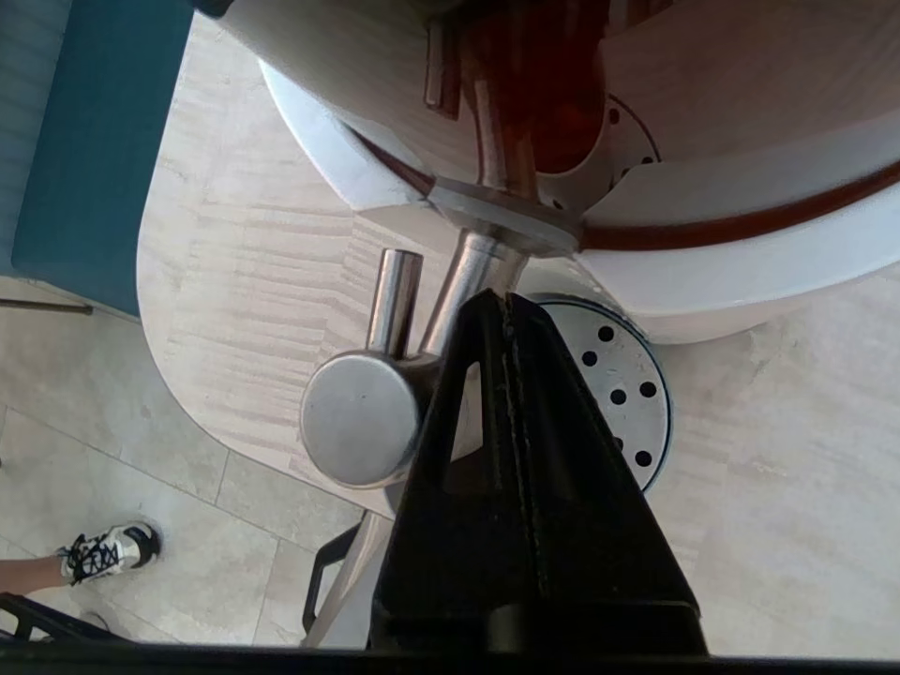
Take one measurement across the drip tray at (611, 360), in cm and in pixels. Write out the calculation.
Real size ≈ 8.7 cm
Edges: (572, 294), (667, 454)
Size in the image = sqrt((667 - 572)^2 + (454 - 294)^2) = 186 px
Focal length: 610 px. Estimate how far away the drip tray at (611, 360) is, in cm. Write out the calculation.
Distance = focal length * real size / size in the image = 610 * 8.7 / 186 = 28.5 cm
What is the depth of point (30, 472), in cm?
168.6
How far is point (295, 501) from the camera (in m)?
1.328
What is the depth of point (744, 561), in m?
0.309
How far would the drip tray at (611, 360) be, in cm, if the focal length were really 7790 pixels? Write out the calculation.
Distance = focal length * real size / size in the image = 7790 * 8.7 / 186 = 364.4 cm
